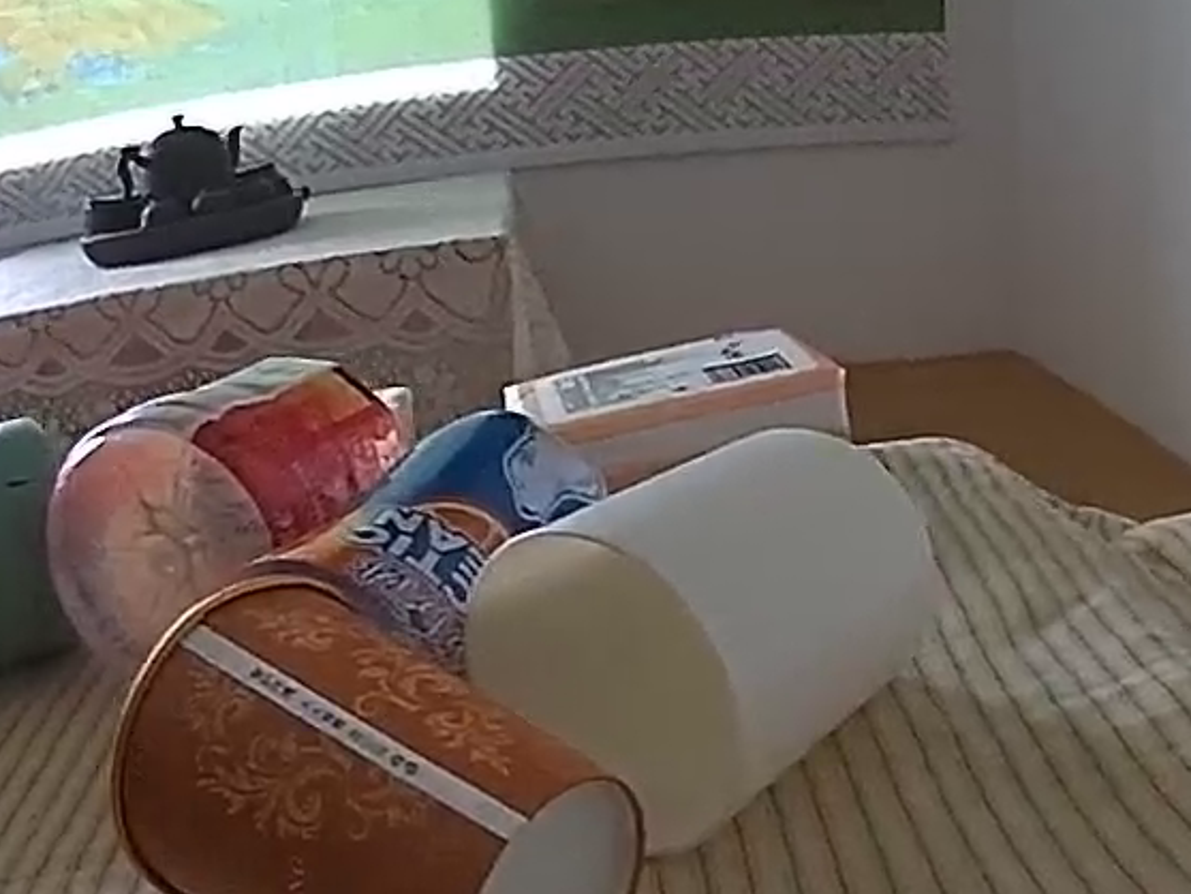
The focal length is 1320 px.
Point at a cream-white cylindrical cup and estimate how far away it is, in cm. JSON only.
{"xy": [695, 623], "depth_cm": 25.3}
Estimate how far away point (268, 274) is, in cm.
105.8
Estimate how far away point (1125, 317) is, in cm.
154.3
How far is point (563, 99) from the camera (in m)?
1.689
